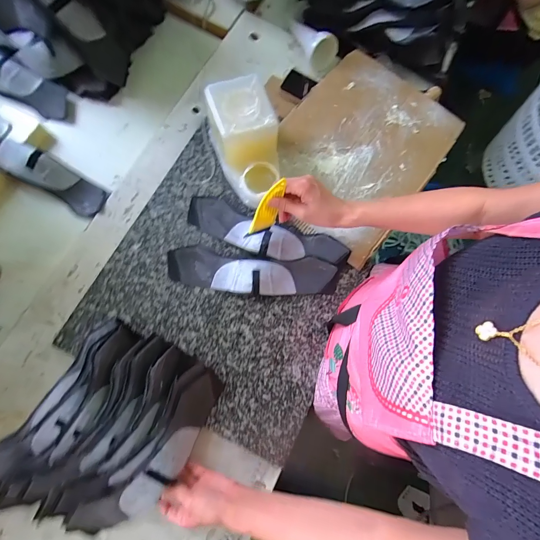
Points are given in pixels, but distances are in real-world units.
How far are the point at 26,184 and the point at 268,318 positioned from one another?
544mm

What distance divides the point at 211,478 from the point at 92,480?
17.3 centimetres

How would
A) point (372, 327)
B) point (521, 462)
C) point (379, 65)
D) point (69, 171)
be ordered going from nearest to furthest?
point (521, 462) < point (372, 327) < point (69, 171) < point (379, 65)

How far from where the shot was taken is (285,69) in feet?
2.480

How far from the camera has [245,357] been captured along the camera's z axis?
56.4 cm

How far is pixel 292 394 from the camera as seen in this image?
1.828 ft

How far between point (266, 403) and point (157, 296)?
27.4cm

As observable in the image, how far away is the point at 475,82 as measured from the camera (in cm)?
115.7

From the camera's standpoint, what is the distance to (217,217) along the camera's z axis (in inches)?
23.94

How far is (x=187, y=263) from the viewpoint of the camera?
0.588 meters

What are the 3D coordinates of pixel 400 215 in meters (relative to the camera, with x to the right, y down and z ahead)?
(0.197, -0.082, 0.471)

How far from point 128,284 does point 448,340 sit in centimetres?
51.6

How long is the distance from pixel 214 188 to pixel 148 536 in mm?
613

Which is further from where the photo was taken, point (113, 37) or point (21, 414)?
point (113, 37)

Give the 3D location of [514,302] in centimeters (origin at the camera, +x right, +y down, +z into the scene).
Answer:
(18.1, 2.4, 23.2)

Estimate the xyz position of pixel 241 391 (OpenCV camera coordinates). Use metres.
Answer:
(-0.050, 0.214, 0.551)

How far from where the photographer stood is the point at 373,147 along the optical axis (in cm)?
65.9

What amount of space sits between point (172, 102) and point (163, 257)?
1.211 feet

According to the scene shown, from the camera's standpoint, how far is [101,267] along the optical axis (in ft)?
1.947

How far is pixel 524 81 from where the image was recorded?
3.829 ft

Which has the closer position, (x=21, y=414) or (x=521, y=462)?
(x=521, y=462)

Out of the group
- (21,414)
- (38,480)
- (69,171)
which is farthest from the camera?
(69,171)

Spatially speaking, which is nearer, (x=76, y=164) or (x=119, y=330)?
(x=119, y=330)
